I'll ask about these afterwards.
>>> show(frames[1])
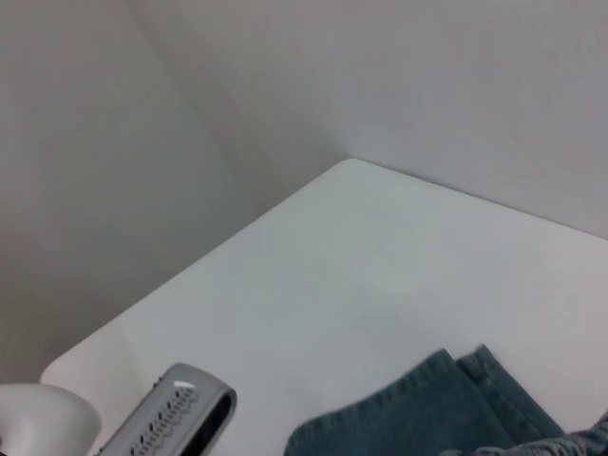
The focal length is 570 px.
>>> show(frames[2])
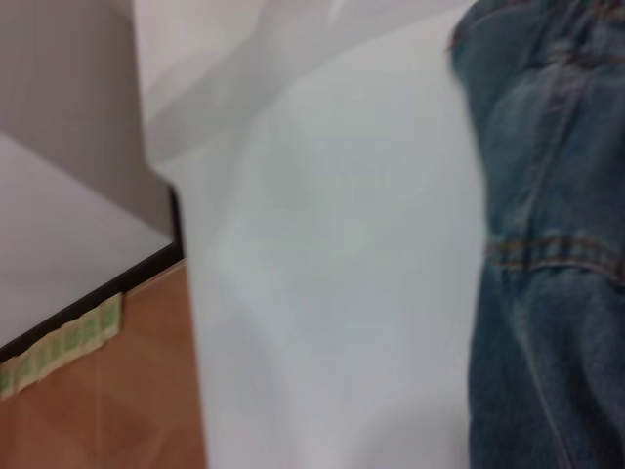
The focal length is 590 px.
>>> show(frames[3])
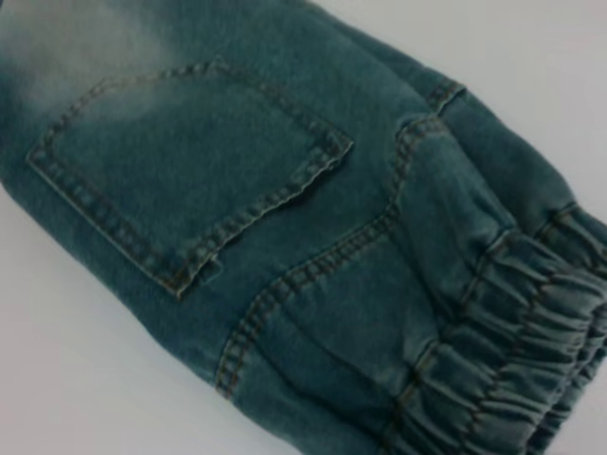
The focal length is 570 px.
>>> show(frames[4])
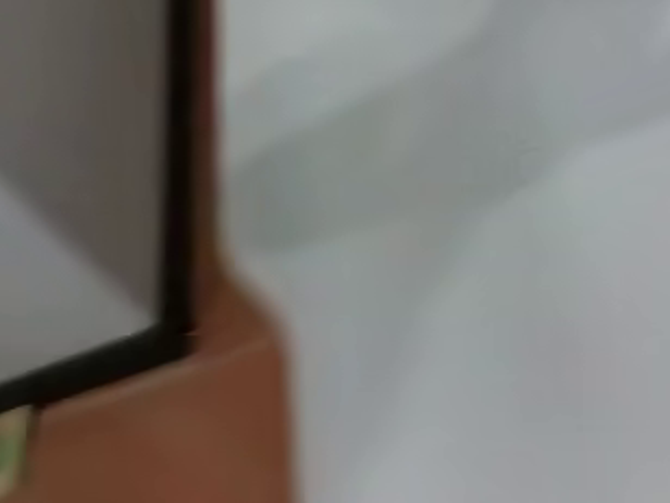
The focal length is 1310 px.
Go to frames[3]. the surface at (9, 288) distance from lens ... 12 in
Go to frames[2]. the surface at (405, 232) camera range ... 11 in
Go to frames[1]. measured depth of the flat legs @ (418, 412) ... 19 in
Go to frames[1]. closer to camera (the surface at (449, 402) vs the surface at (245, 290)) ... the surface at (449, 402)
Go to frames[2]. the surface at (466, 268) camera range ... 10 in
